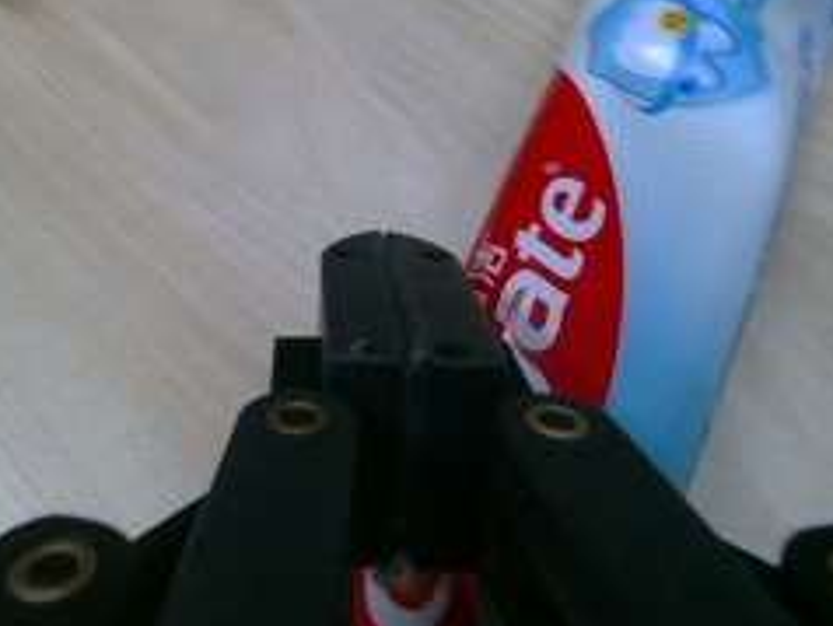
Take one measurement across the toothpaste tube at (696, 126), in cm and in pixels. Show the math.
Physical span ≈ 4.0 cm
Opposite edges: (561, 68), (789, 166)
Span in the image = √((789 − 561)² + (166 − 68)²) = 248 px
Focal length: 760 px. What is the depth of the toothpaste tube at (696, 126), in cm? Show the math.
Distance = focal length × physical span / span in the image = 760 × 4.0 / 248 = 12.3 cm
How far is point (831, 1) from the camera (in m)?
0.140
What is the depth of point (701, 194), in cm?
12.1
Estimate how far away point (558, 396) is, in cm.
7.4
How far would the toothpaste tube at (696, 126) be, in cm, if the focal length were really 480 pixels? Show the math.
Distance = focal length × physical span / span in the image = 480 × 4.0 / 248 = 7.7 cm
